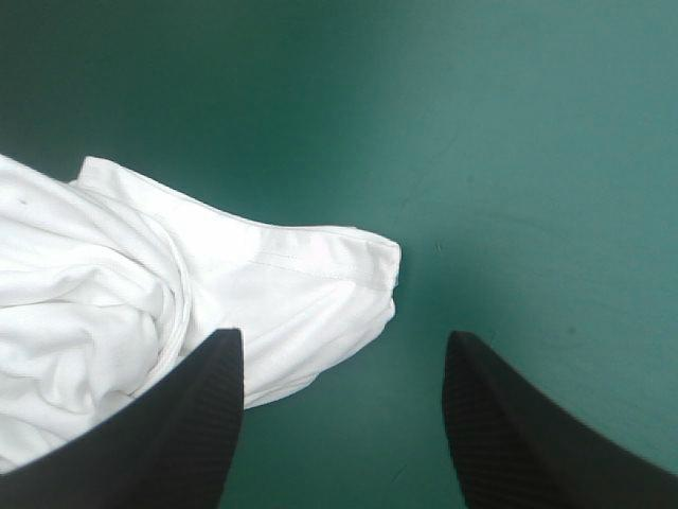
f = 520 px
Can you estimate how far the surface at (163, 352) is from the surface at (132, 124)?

13.6 centimetres.

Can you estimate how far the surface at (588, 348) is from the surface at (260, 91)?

22.0 centimetres.

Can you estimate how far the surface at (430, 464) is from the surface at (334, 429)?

5.1 centimetres.

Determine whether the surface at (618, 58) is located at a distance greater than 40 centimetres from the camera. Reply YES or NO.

NO.

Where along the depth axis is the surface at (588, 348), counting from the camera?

25.3 centimetres.

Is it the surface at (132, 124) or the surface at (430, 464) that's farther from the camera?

The surface at (132, 124).

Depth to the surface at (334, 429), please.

27.4 centimetres.

